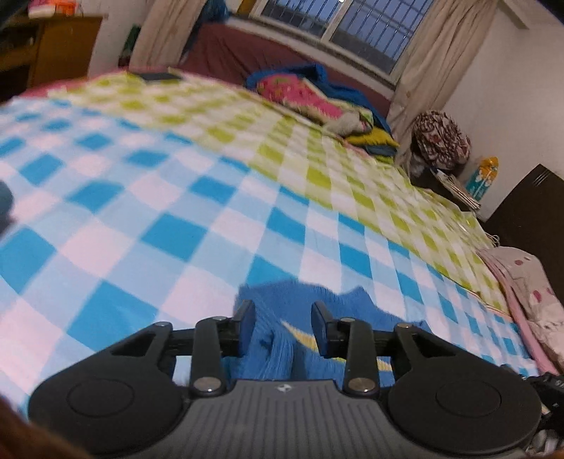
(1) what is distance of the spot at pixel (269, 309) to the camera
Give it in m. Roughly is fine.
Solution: 0.22m.
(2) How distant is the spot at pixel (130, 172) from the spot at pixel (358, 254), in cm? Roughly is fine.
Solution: 34cm.
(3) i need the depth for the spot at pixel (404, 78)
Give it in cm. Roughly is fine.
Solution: 151cm.
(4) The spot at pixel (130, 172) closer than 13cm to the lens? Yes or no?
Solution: No.
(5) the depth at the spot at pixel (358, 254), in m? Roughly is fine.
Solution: 0.39m.
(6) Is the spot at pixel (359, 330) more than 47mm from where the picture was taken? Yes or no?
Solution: Yes.
